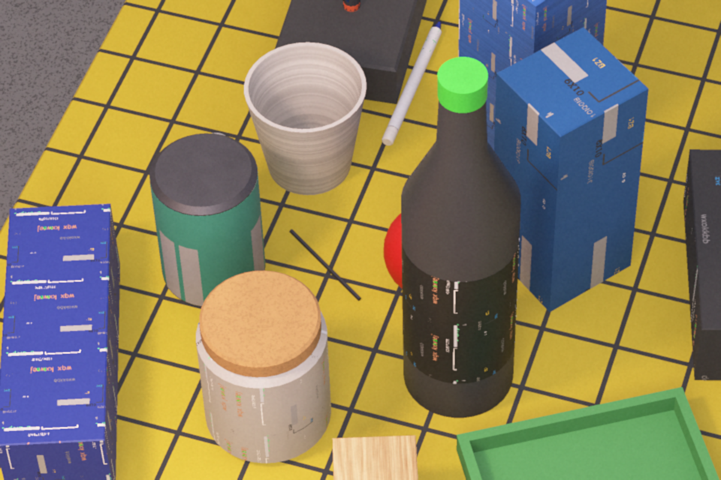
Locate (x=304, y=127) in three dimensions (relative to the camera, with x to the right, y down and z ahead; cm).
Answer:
(-4.2, -8.4, 182.8)

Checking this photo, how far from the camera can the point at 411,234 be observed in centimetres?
154.3

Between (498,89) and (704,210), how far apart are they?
0.18 meters

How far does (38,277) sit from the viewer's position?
1665 mm

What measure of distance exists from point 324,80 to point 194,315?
0.670ft

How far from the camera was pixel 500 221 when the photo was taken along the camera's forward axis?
5.010 feet

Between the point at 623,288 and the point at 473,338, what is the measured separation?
7.06 inches

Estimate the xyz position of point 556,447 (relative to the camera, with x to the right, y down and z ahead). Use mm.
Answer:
(132, 140, 1649)

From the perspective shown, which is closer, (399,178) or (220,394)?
(220,394)

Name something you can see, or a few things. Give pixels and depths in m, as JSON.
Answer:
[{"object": "bottle", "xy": [460, 257], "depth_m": 1.534}, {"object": "can", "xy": [206, 214], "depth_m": 1.650}]

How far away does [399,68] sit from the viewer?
183.8 centimetres

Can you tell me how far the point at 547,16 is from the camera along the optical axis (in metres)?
1.66

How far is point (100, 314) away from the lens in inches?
64.70

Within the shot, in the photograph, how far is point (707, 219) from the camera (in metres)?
1.70

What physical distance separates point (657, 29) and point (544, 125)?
1.101 ft

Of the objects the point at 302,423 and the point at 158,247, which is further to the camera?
the point at 158,247

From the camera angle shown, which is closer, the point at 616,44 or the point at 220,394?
the point at 220,394

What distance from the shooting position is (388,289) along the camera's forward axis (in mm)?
1741
